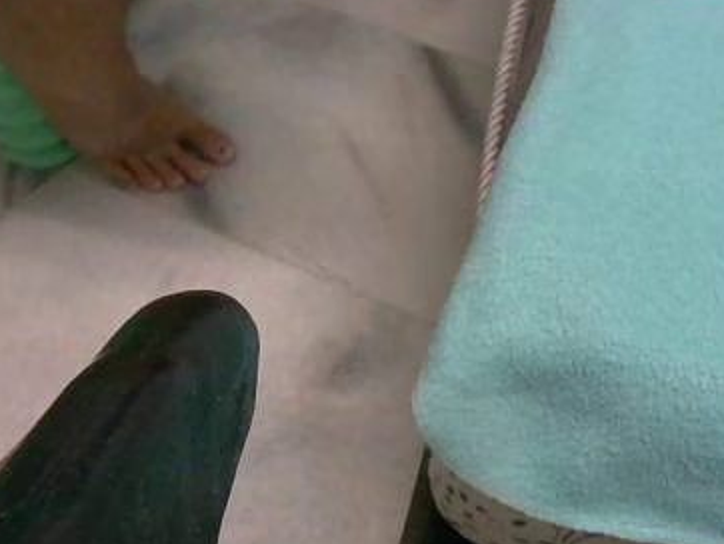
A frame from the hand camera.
The camera's distance to point [393, 267] comes out to 74.9cm.
Point [693, 519] lies at roughly 23.5cm from the camera.
The 3D distance between point [393, 267] and point [79, 85] comes to 29.3cm.
The camera sees point [79, 85] at a depth of 64.2cm.
